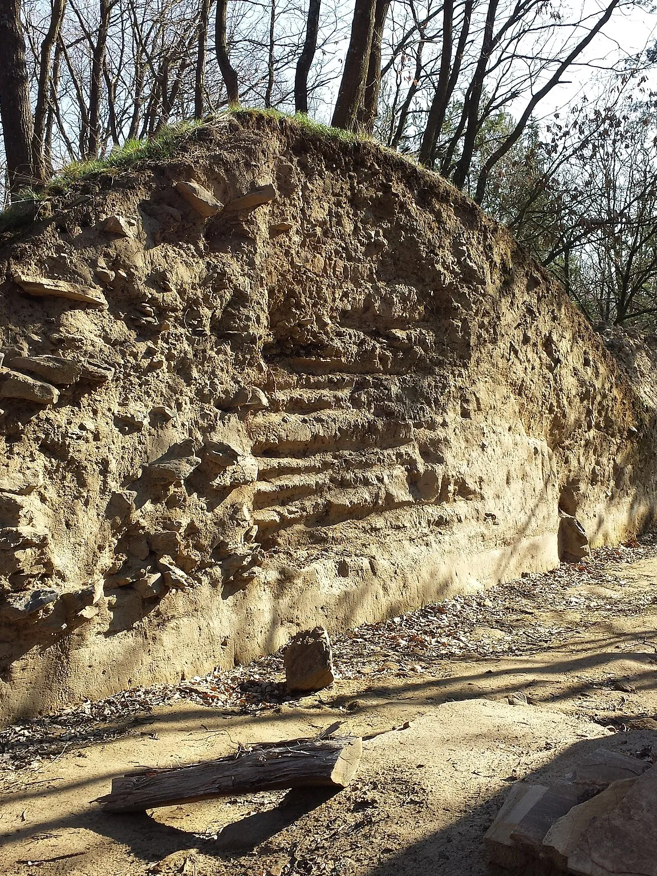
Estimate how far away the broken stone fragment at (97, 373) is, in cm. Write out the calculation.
Edges: (81, 365), (113, 374)
Actual size: about 19.4 cm
Apparent size = sqrt((113 - 81)^2 + (374 - 365)^2) = 33 px
Focal length: about 800 px
Depth = focal length * actual size / apparent size = 800 * 19.4 / 33 = 470.3 cm
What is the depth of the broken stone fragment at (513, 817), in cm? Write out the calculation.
Edges: (524, 782), (499, 865)
Actual size: about 29.2 cm
Apparent size = sqrt((524 - 499)^2 + (865 - 782)^2) = 87 px
Depth = focal length * actual size / apparent size = 800 * 29.2 / 87 = 268.5 cm
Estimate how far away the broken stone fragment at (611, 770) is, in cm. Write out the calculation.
Edges: (578, 761), (643, 772)
Actual size: about 23.9 cm
Apparent size = sqrt((643 - 578)^2 + (772 - 761)^2) = 66 px
Depth = focal length * actual size / apparent size = 800 * 23.9 / 66 = 289.7 cm
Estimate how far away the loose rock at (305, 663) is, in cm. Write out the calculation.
Edges: (314, 628), (314, 691)
Actual size: about 38.2 cm
Apparent size = 691 - 628 = 63 px
Depth = focal length * actual size / apparent size = 800 * 38.2 / 63 = 485.1 cm
